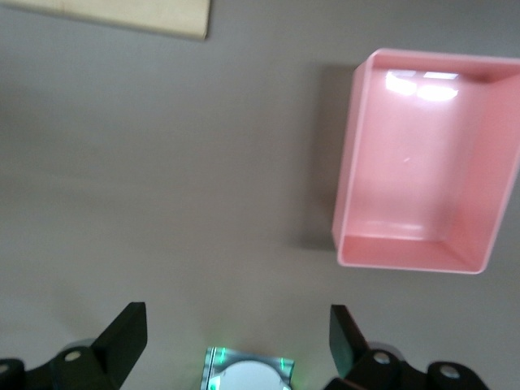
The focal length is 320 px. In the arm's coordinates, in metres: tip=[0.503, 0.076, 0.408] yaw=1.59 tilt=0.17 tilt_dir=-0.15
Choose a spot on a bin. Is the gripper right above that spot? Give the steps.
Bin: at (349, 186)
Where the gripper would land: (259, 164)
Error right in the picture ≈ 0.139 m
Error up in the picture ≈ -0.020 m
Picture right, in the arm's axes = (cos(yaw), sin(yaw)) = (cos(1.59), sin(1.59)) = (-0.019, 1.000)
Picture up, in the arm's axes = (-sin(yaw), cos(yaw)) = (-1.000, -0.019)
Move = error right × picture right + error up × picture up = 0.139 × (-0.019, 1.000) + (-0.020) × (-1.000, -0.019) = (0.017, 0.139) m
Goal = tip + move = (0.503, 0.076) + (0.017, 0.139) = (0.520, 0.215) m
Distance to move = √(0.017² + 0.139²) = 0.140 m
Lined up (within 0.02 m)? 0.140 ≥ 0.02, so no
